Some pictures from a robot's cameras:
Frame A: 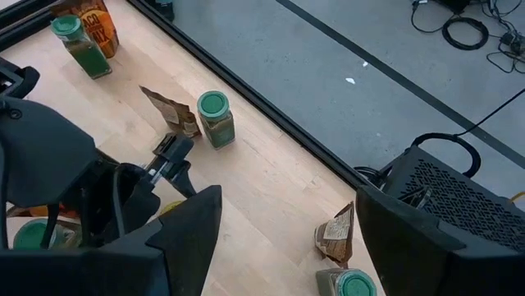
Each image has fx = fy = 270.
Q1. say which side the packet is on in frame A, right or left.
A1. left

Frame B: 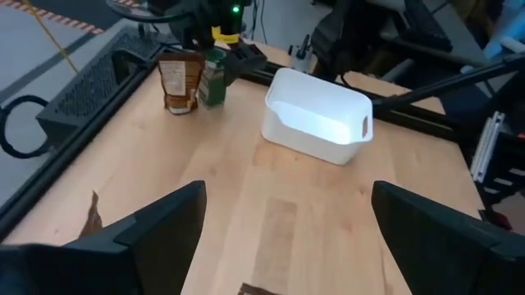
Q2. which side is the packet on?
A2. left

